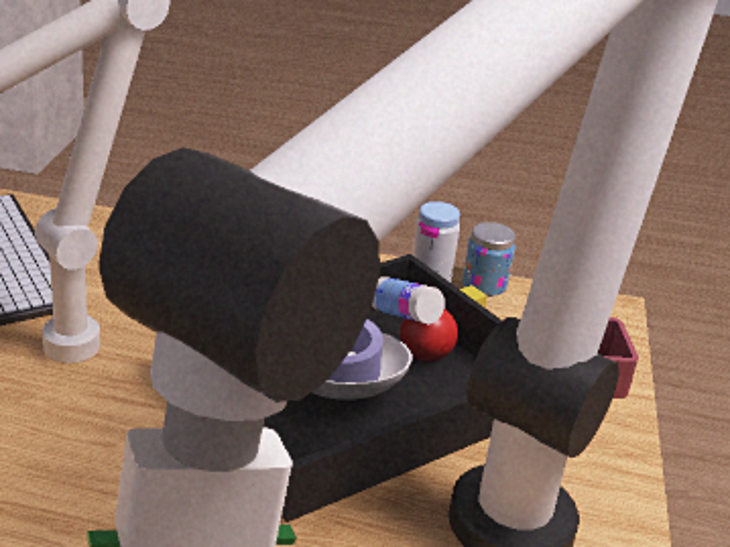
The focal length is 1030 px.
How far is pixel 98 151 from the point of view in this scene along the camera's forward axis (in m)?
1.214

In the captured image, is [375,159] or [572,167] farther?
[572,167]

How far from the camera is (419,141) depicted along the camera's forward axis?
0.597m

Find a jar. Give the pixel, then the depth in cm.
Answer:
[438,236], 147.1 cm

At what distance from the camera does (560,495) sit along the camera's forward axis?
1.168 metres

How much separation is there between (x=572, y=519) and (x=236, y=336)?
73.7 cm

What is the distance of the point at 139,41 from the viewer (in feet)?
3.883

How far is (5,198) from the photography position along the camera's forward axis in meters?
1.651

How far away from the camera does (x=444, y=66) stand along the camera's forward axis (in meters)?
0.628

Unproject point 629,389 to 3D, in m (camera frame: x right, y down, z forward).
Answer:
(0.339, 0.149, 1.388)

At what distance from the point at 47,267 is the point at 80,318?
211 mm

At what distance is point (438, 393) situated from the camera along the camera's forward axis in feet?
4.434

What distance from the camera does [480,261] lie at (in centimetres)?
153.7

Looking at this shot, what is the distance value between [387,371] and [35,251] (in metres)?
0.577

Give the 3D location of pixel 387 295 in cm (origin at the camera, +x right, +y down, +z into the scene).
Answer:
(2.8, 2.9, 136.5)

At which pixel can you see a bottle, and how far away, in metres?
(409, 299), 1.329 metres
